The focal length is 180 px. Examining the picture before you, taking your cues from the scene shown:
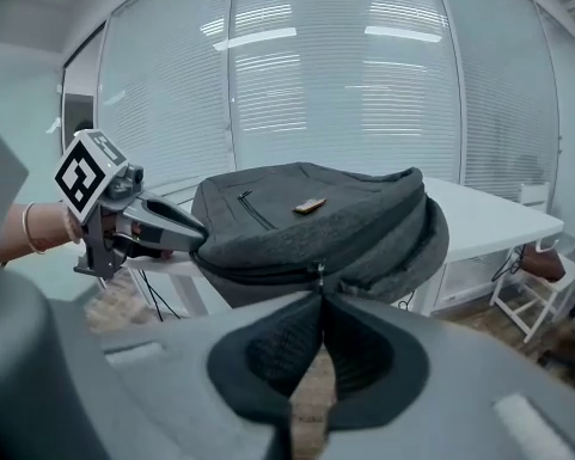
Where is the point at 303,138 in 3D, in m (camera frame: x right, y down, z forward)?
(0.057, -0.394, 0.710)

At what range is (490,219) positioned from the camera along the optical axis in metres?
0.200

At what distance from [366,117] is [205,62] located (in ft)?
2.676

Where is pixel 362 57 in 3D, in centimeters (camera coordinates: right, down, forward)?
(28.9, -73.1, 51.2)

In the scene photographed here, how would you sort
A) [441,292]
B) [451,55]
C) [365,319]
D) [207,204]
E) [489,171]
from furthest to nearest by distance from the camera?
1. [441,292]
2. [489,171]
3. [451,55]
4. [207,204]
5. [365,319]

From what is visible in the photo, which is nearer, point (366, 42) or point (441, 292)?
point (366, 42)

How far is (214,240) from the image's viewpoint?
0.731 feet

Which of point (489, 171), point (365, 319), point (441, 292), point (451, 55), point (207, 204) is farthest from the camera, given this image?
point (441, 292)

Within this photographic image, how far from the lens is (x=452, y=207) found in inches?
11.30

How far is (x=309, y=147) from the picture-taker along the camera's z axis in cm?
72.2

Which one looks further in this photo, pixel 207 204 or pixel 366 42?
pixel 366 42

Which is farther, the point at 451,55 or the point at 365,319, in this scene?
the point at 451,55

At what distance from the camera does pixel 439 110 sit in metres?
0.520

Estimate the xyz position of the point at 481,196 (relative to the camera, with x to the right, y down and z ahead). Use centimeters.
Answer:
(51.6, -7.3, 30.8)

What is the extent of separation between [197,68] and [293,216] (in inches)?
37.19

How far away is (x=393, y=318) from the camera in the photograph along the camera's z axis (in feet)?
0.225

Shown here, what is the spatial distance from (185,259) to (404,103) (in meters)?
0.922

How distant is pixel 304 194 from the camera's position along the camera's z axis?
360 mm

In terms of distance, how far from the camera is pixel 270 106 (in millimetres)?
679

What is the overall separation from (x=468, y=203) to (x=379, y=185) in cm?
25.6

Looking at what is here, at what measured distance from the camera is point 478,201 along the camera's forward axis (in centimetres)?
28.6

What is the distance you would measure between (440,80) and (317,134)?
660 mm

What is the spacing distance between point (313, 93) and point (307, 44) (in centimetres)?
23.7
